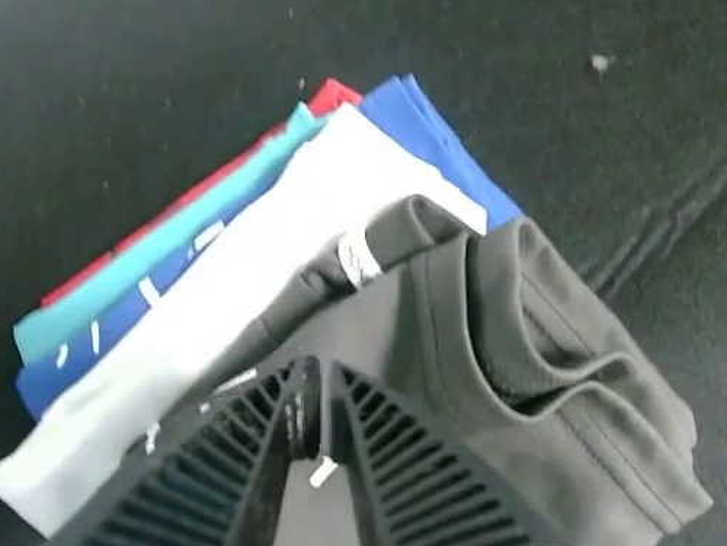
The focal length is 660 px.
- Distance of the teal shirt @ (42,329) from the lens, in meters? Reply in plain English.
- The distance from the camera to the teal shirt @ (42,329) is 0.256 meters.
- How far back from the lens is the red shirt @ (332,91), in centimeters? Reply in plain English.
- The red shirt @ (332,91) appears at a camera distance of 26.4 centimeters.
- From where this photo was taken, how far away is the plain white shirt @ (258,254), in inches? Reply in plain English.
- The plain white shirt @ (258,254) sits 8.2 inches from the camera.
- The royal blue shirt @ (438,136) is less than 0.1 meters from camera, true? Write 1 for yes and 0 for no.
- 0
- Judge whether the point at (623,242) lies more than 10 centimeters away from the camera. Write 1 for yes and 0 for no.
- 1
